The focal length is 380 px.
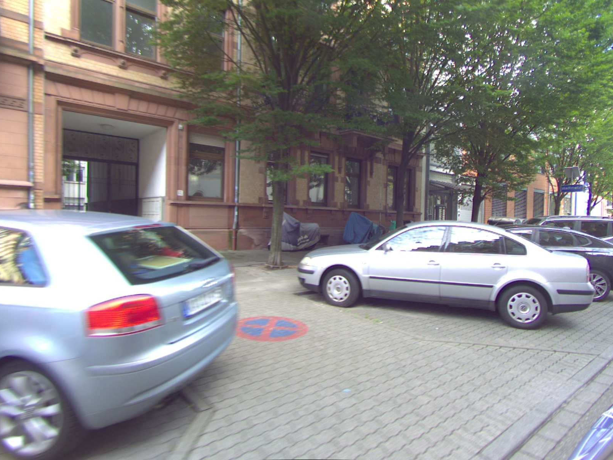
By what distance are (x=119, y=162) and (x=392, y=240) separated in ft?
34.2

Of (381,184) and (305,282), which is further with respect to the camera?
(381,184)

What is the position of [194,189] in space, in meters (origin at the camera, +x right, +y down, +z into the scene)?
(-5.04, -1.78, 17.24)

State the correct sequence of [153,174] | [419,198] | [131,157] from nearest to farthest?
[153,174] < [131,157] < [419,198]

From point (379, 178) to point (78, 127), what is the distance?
38.4ft

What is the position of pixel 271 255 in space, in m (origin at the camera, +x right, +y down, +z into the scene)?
(-0.89, 0.63, 9.68)

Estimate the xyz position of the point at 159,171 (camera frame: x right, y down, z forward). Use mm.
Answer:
(-4637, -1767, 12076)

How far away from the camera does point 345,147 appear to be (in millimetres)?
15510

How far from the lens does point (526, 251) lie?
5.40 m

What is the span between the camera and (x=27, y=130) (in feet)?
29.6

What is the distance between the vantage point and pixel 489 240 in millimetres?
5656

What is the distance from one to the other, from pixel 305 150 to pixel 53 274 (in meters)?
12.5

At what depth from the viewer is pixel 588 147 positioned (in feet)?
67.3

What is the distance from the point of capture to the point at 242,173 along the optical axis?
12677 mm

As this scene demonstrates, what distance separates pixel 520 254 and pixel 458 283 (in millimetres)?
941

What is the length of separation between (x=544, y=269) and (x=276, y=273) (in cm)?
534

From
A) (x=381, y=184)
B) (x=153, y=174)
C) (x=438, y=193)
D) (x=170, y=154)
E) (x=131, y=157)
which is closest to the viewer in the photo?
(x=170, y=154)

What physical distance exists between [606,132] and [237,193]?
61.7 feet

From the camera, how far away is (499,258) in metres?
5.54

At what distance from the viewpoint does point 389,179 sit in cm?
1826

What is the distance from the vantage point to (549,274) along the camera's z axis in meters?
5.33

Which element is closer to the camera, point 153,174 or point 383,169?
point 153,174
